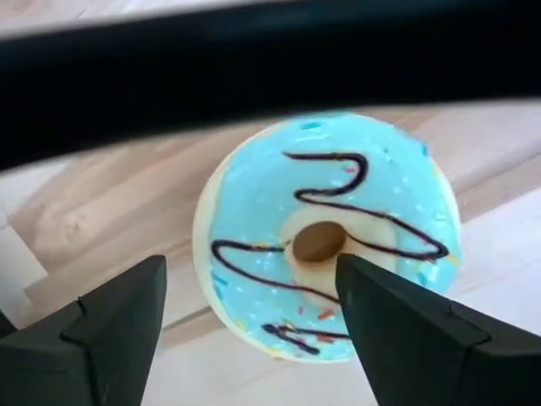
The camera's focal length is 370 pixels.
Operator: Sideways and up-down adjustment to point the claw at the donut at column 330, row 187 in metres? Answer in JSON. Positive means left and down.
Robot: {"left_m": -0.021, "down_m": -0.025}
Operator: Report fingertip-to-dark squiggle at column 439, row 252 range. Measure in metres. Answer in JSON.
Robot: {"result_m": 0.055}
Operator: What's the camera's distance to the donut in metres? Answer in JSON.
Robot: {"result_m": 0.105}
